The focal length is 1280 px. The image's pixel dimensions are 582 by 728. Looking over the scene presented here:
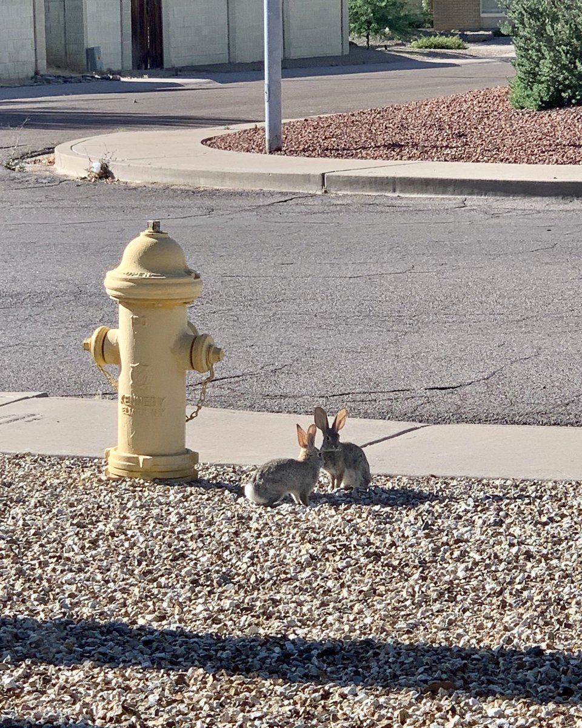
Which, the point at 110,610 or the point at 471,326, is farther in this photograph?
the point at 471,326

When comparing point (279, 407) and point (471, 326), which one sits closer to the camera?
point (279, 407)

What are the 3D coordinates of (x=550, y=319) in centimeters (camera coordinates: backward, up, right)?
(-813, 28, 165)

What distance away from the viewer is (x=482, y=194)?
1394 centimetres

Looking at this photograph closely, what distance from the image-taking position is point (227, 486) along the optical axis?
529cm

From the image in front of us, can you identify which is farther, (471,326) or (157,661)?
(471,326)

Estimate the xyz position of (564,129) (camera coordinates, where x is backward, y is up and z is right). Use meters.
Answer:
(-17.94, 3.28, 3.83)

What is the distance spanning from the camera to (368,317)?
27.2 feet

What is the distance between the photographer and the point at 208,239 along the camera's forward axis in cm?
1136

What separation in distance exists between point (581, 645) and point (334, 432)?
1646mm

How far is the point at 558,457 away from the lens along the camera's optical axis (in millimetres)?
5539

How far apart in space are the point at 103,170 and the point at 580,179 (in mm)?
5827

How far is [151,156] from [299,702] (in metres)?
14.0

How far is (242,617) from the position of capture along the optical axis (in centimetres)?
391

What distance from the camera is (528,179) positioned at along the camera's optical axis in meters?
13.8

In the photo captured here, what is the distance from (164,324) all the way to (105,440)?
92 centimetres

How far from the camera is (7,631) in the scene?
150 inches

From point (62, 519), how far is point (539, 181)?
9893 mm

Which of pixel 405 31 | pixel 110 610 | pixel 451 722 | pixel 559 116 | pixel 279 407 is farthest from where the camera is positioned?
pixel 405 31

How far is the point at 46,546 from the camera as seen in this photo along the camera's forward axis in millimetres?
4562

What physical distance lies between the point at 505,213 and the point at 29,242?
471 centimetres

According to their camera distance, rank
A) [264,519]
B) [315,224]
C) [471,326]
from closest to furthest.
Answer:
[264,519] < [471,326] < [315,224]

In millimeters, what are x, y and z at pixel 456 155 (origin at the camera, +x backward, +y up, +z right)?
(-16219, 2632, 2096)
